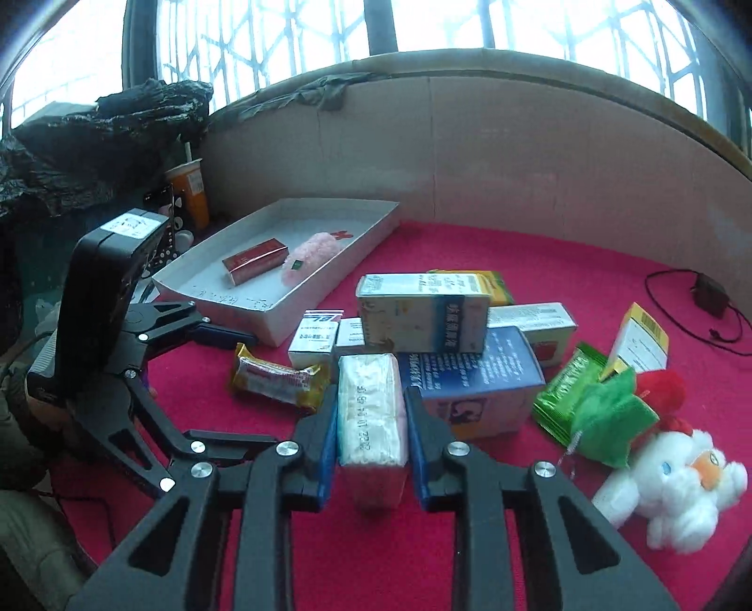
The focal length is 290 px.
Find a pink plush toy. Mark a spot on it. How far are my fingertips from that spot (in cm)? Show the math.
Where the fingertips would meet: at (374, 399), depth ≈ 12.9 cm
Pink plush toy: at (319, 246), depth ≈ 28.5 cm
Ahead = object depth − fingertip depth = 28.5 − 12.9 = 15.6 cm
Right of the fingertips ≈ -5.5 cm
Down from the fingertips ≈ -11.0 cm
Distance = √(ahead² + right² + down²) = √(15.6² + (-5.5)² + (-11.0)²) = 19.9 cm
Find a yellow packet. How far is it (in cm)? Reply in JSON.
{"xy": [299, 387], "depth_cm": 18.7}
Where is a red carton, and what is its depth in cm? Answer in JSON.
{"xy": [267, 255], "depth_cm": 35.2}
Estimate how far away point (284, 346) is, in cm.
25.2
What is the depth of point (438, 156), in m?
0.393
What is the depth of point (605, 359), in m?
0.181
